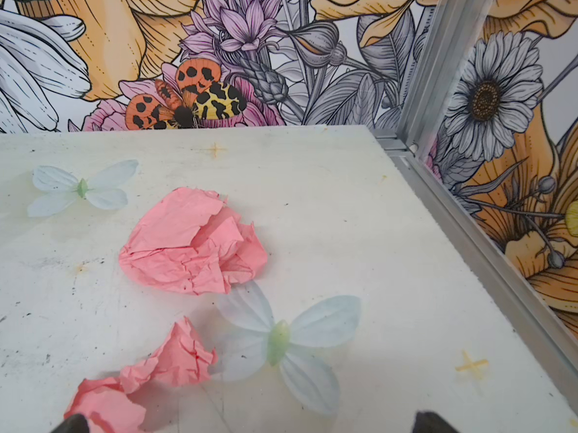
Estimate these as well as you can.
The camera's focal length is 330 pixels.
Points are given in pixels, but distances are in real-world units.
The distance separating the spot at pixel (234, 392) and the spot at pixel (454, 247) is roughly 219 mm.
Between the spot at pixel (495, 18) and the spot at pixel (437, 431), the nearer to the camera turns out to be the spot at pixel (437, 431).
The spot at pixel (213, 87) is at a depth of 411 mm.
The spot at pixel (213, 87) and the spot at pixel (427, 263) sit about 307 mm from each other.
